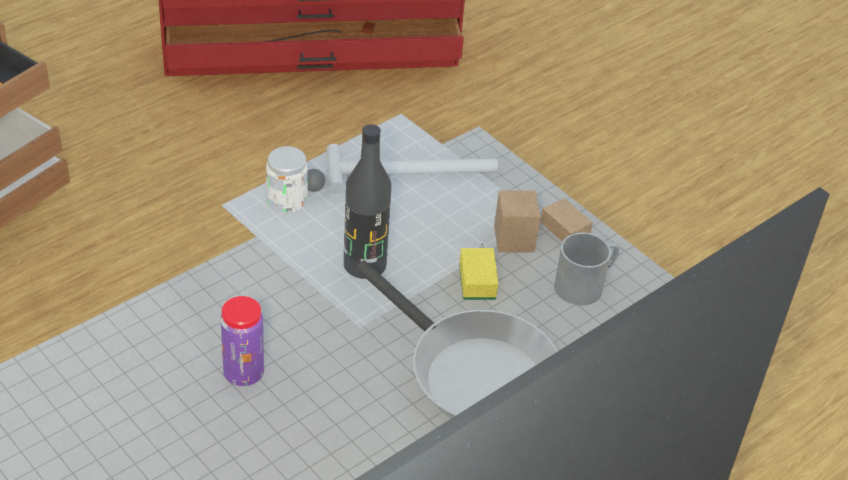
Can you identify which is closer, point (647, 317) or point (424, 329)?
point (647, 317)

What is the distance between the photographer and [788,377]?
3.366 metres

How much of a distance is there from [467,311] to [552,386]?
479mm

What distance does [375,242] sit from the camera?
2.351m

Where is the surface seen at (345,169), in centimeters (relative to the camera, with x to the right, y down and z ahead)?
(-14.6, -13.1, 258.4)

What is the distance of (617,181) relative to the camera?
385.3 cm

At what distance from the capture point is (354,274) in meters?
2.405

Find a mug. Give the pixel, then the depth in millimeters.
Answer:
(583, 268), 2334 millimeters

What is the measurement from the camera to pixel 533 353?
2291 mm

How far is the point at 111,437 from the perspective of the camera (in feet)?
6.981

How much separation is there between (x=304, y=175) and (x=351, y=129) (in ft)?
4.867

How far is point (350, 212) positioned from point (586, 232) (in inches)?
18.03

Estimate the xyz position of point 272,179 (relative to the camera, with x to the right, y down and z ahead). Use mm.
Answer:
(-269, -107, 2467)

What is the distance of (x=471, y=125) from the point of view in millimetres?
3991

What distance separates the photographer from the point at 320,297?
2.370 metres

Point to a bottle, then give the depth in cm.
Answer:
[367, 208], 229.3 cm

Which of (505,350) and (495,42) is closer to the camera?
(505,350)

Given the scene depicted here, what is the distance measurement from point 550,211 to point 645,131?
5.204 feet

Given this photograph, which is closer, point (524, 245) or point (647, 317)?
point (647, 317)
